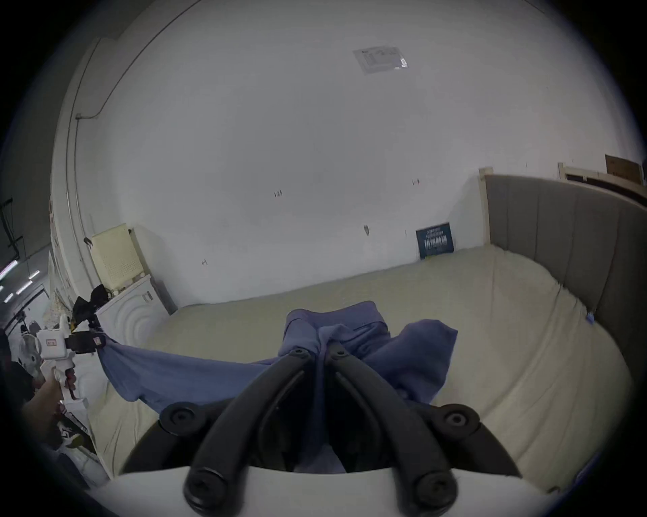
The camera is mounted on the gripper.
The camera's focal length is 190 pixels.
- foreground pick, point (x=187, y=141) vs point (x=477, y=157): Point (x=477, y=157)
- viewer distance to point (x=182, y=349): 25.4 inches
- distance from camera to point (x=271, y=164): 31.1 inches
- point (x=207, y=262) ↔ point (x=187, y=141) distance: 29.4 inches
